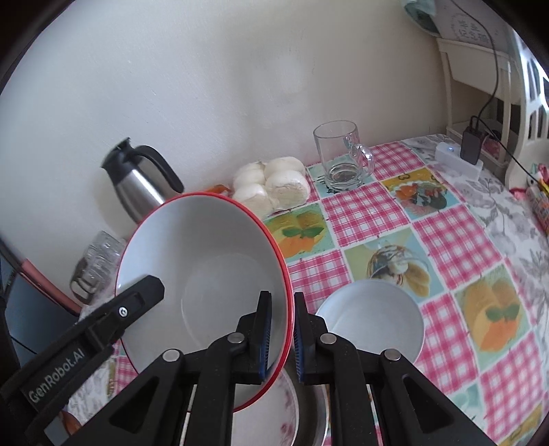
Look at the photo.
the spot at pixel [442, 152] range from camera (metres) = 0.314
larger camera distance the spot at pixel [362, 362] or the spot at pixel [407, 352] = spot at pixel [407, 352]
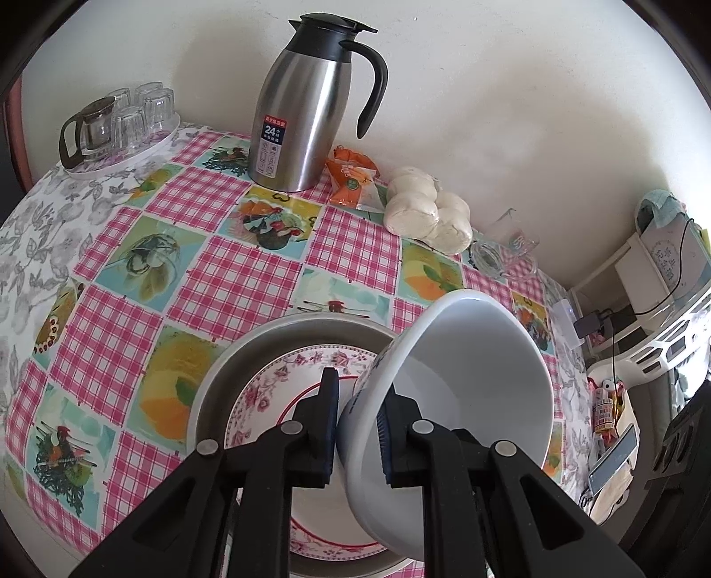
the spot at pixel [368, 388] range from camera (metres) = 0.086
larger camera distance the spot at pixel [529, 303] or the spot at pixel [140, 297] = spot at pixel [529, 303]
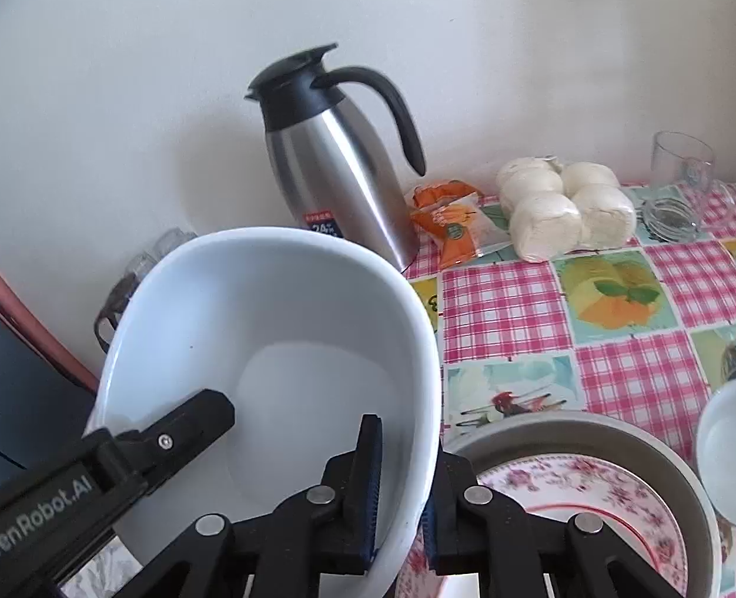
the spot at pixel [686, 433] range from camera (metres) = 0.191
larger camera distance the spot at pixel [652, 199] or the spot at pixel [297, 419] = spot at pixel [652, 199]
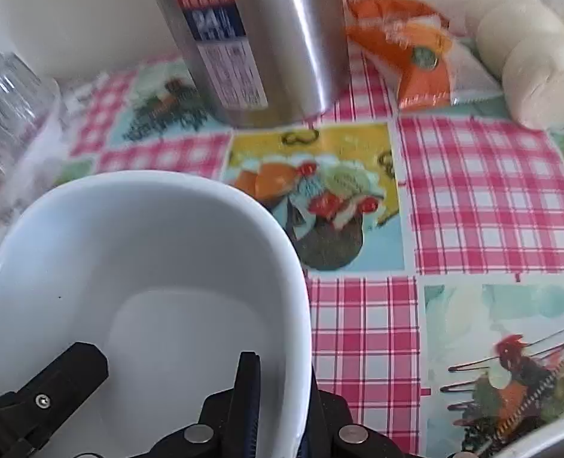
the spot at pixel [149, 2] range from camera (metres) = 0.329
larger camera distance the spot at pixel [445, 260] or the spot at pixel [12, 42] = spot at pixel [12, 42]
